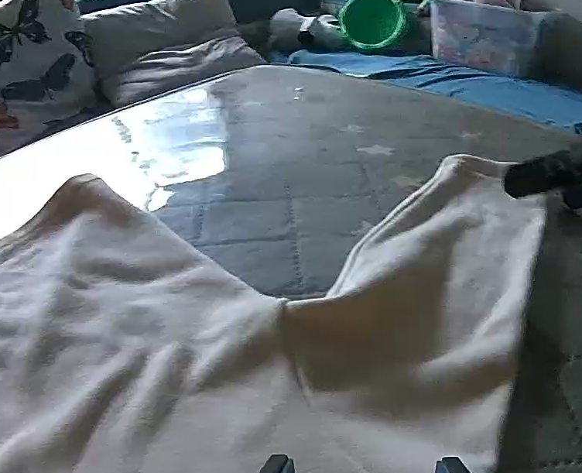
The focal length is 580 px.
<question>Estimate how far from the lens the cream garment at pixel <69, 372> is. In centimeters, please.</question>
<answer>23.1</answer>
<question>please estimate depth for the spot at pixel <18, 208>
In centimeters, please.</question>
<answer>39.1</answer>
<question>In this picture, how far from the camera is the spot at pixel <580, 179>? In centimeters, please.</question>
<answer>24.0</answer>
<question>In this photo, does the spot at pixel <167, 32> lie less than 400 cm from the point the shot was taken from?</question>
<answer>Yes.</answer>
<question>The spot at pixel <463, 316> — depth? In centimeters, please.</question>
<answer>24.6</answer>
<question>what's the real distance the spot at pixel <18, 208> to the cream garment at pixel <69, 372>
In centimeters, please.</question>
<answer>20.8</answer>
